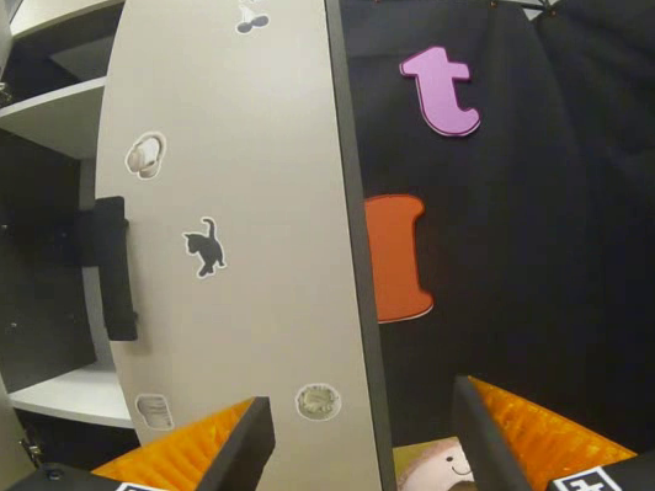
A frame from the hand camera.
In camera coordinates, the surface at <69, 307> has a depth of 0.613 m.
From the camera's viewpoint, the closer of the surface at <611, 453> and the surface at <461, 329> is the surface at <611, 453>.
Straight-line distance, the surface at <329, 260> to the surface at <611, 453>: 0.294 m.
In this photo, of the surface at <256, 218> and the surface at <580, 78>, the more distant one is the surface at <580, 78>.
Seen from the camera, the surface at <329, 260> lies at a depth of 0.353 m.
The range from the camera to the surface at <538, 281> is 0.840 m.
Going straight from the surface at <69, 307> to the surface at <580, 78> covers 1.338 m.
